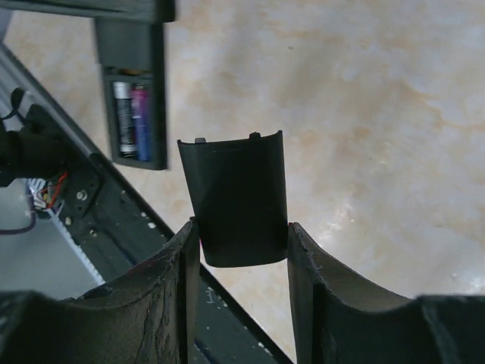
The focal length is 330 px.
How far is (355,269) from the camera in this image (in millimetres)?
284

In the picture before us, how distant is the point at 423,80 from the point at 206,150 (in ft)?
0.723

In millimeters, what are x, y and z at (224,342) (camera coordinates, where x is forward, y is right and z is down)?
(347, -19, 170)

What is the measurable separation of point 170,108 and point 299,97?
0.519ft

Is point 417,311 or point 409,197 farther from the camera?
point 409,197

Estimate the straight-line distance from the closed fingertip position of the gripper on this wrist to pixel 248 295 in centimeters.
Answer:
21.0

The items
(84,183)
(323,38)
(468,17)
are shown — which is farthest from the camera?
(84,183)

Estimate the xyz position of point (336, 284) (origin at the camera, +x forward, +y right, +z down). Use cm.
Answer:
(8.0, 2.3, 2.5)

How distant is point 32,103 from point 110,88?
16.58 inches

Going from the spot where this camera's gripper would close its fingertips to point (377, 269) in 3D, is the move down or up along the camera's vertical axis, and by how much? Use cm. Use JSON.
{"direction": "down", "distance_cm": 5.3}

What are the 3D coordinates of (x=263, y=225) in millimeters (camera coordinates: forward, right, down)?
(138, 9, 18)

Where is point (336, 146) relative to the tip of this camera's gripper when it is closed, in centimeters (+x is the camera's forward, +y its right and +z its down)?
(14.3, 8.3, -5.3)

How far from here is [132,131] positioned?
196mm

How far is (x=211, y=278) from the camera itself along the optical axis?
0.360 meters

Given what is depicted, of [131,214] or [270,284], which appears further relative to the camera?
[131,214]

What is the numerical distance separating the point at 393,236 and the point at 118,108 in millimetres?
229

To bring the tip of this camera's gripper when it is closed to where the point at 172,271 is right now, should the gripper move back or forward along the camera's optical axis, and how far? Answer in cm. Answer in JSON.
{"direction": "back", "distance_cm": 5.6}

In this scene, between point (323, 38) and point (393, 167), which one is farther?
point (323, 38)

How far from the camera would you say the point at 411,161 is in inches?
10.30

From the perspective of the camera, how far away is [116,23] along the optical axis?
0.547 feet

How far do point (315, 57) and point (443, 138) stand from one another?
5.17 inches

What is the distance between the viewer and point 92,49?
0.457 meters

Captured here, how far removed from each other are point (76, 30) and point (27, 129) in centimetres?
16.4

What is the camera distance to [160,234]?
0.393m

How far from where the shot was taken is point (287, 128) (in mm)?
315

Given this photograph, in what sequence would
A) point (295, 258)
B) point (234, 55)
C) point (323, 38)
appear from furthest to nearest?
point (234, 55), point (323, 38), point (295, 258)

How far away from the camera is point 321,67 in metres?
0.299
